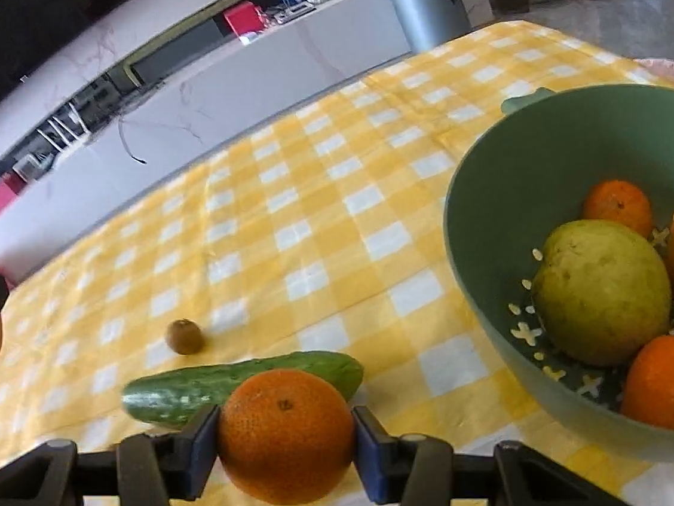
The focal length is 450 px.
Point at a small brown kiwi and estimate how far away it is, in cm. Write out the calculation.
Position in the image: (186, 336)
Endpoints: (165, 337), (205, 337)
Span in pixels = 205 - 165 = 40 px
Physical span: about 2.9 cm
Depth = focal length * physical span / span in pixels = 450 * 2.9 / 40 = 32.6 cm
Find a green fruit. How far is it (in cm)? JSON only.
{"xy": [601, 290], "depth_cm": 14.3}
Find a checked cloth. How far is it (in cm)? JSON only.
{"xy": [293, 242], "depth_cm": 34.3}
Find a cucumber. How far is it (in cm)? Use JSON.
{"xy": [186, 395], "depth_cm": 24.3}
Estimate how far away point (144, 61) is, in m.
1.622
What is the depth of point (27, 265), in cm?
183.6
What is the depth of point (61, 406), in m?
0.352
